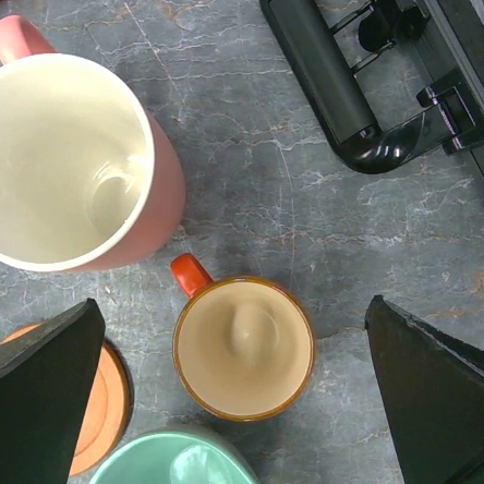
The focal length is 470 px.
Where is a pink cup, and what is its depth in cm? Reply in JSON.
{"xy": [65, 188], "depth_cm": 25.0}
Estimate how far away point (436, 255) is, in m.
0.26
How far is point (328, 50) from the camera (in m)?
0.24
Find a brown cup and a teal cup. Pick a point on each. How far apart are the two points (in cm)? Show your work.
Brown cup: at (242, 333), depth ~ 26.2 cm
Teal cup: at (174, 474), depth ~ 26.3 cm
Difference across the image ~ 8.9 cm
Depth difference = 26.3 - 26.2 = 0.1 cm
Total distance = sqrt(difference across the image**2 + depth difference**2) = sqrt(8.9**2 + 0.1**2) = 8.9 cm
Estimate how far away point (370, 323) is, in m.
0.15
